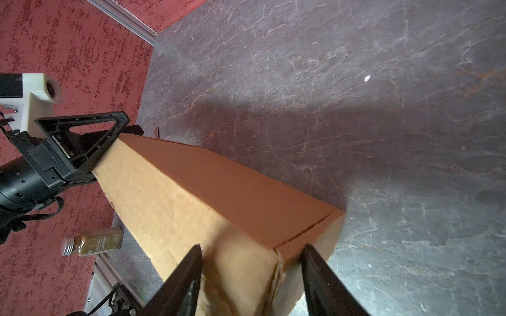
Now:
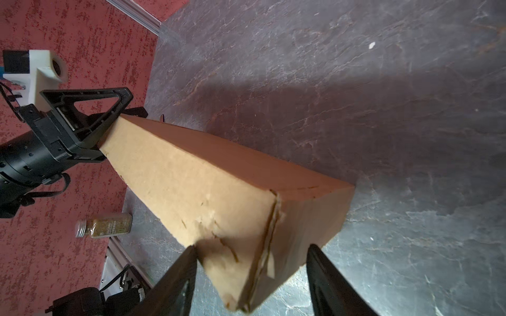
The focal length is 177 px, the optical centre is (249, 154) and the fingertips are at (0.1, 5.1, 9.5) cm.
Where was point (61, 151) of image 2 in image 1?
[55, 178]
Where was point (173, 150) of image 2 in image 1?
[177, 189]
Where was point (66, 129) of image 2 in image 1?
[61, 157]
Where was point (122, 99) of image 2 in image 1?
[118, 123]
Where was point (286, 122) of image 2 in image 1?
[286, 145]
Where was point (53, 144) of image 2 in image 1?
[47, 172]
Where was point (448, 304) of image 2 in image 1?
out of view
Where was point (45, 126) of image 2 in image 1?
[39, 153]
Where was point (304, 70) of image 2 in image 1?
[303, 96]
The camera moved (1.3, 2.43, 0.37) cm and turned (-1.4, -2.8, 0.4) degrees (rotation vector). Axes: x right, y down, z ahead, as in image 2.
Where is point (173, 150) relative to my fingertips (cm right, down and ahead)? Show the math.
In image 1: (177, 189)
Lens distortion: small
With the camera's turn undone = (177, 189) rotated by (1.4, 2.8, -0.4) degrees = (187, 184)
Disparity in y = 184 − 150 = 34 px
Pixels from centre = 184 − 154 = 30 px
Depth = (focal length × move down − pixels from centre × move ahead) / disparity = (177 × 2.43 − 30 × 0.37) / 34 = (430.11 − 11.1) / 34 = 419.01 / 34 = 12.3 cm
Right of the camera = (x − centre x) × depth / focal length = (173 − 249) × 12.3 / 177 = -5.3 cm
Down from the camera = (y − centre y) × depth / focal length = (150 − 154) × 12.3 / 177 = -0.3 cm
From the fingertips = (right, down, depth) − fingertips = (-5.3, -0.3, 12.3) − (0.1, 5.1, 9.5) = (-5.4, -5.4, 2.8) cm
Between the fingers? no
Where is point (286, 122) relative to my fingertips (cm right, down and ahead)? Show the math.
In image 1: (286, 145)
Lens distortion: small, but non-square pixels can throw off triangulation
Depth by eye ≈ 25.9 cm
Right of the camera ≈ 5.4 cm
Down from the camera ≈ -4.4 cm
From the fingertips = (right, down, depth) − fingertips = (5.4, -4.4, 25.9) − (0.1, 5.1, 9.5) = (5.3, -9.5, 16.4) cm
Between the fingers? no
